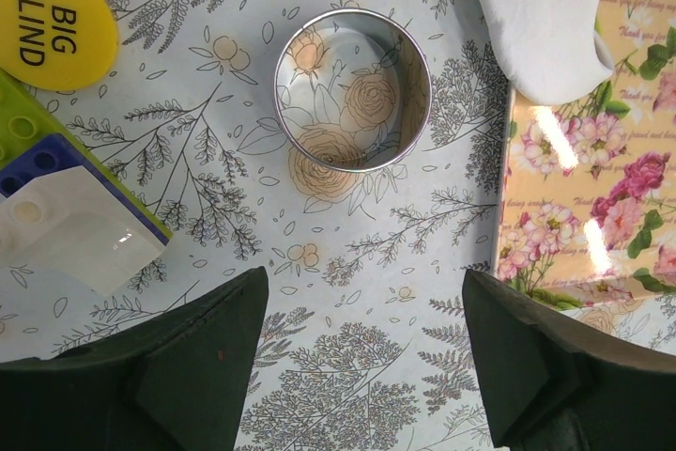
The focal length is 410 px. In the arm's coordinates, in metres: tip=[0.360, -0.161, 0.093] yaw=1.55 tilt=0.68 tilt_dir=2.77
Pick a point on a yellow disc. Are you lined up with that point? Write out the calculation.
Yellow disc: pixel (46, 38)
Spot straight below the gripper: (327, 230)
Error right in the picture ≈ -0.116 m
Error up in the picture ≈ 0.092 m
Picture right, in the arm's axes = (cos(yaw), sin(yaw)) = (cos(1.55), sin(1.55)) = (0.021, 1.000)
Picture up, in the arm's axes = (-sin(yaw), cos(yaw)) = (-1.000, 0.021)
Move = error right × picture right + error up × picture up = -0.116 × (0.021, 1.000) + 0.092 × (-1.000, 0.021) = (-0.094, -0.114) m
Goal = tip + move = (0.360, -0.161) + (-0.094, -0.114) = (0.266, -0.275) m
Distance to move = √((-0.094)² + (-0.114)²) = 0.148 m
Lined up (within 0.02 m)? 0.148 ≥ 0.02, so no
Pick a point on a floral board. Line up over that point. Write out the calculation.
Floral board: pixel (636, 196)
Spot straight below the gripper: (327, 230)
Error right in the picture ≈ 0.210 m
Error up in the picture ≈ 0.011 m
Picture right, in the arm's axes = (cos(yaw), sin(yaw)) = (cos(1.55), sin(1.55)) = (0.021, 1.000)
Picture up, in the arm's axes = (-sin(yaw), cos(yaw)) = (-1.000, 0.021)
Move = error right × picture right + error up × picture up = 0.210 × (0.021, 1.000) + 0.011 × (-1.000, 0.021) = (-0.007, 0.210) m
Goal = tip + move = (0.360, -0.161) + (-0.007, 0.210) = (0.353, 0.049) m
Distance to move = √((-0.007)² + 0.210²) = 0.210 m
Lined up to begin with (within 0.02 m)? 0.210 ≥ 0.02, so no
